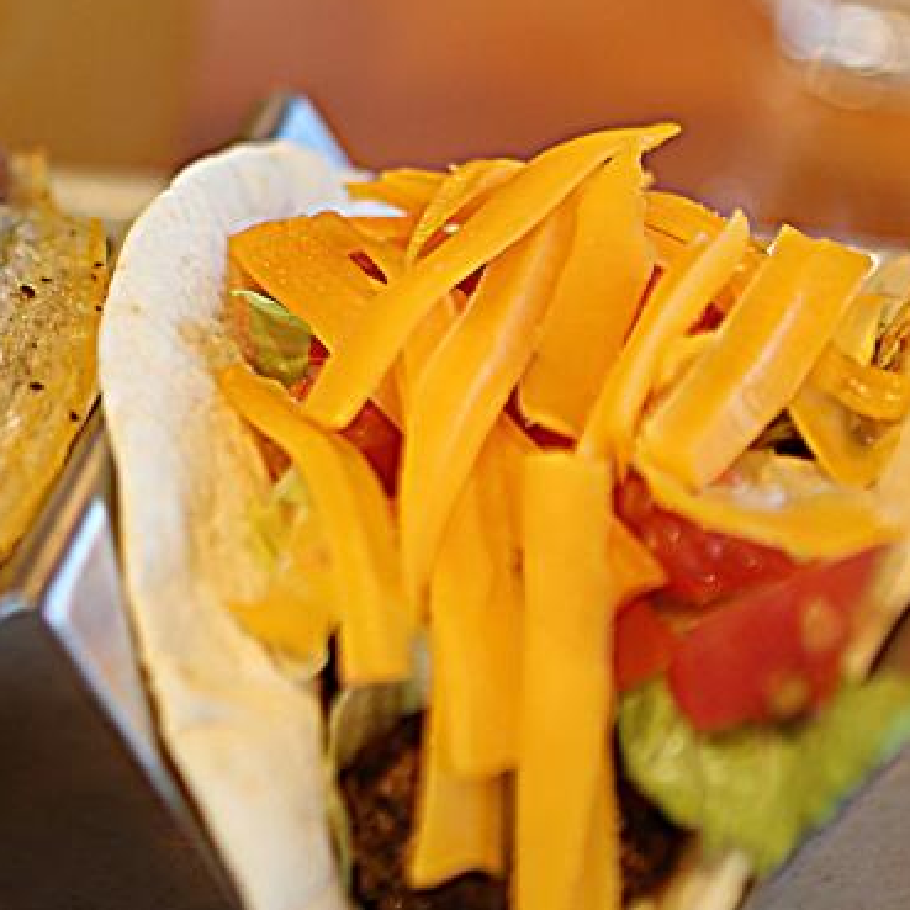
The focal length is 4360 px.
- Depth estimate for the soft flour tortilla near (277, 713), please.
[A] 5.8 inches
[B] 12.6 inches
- [B]
